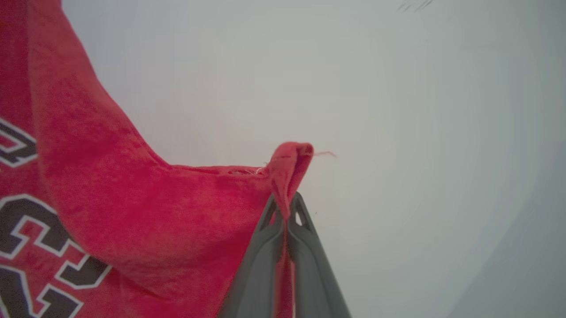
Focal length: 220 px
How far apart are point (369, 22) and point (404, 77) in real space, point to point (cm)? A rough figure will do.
About 7 centimetres
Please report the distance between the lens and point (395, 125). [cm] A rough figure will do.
About 24 centimetres
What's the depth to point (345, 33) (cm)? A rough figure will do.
About 23 centimetres
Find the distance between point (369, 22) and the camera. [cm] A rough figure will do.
About 23 centimetres
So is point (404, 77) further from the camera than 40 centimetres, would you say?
No
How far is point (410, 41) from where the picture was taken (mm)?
About 234 millimetres
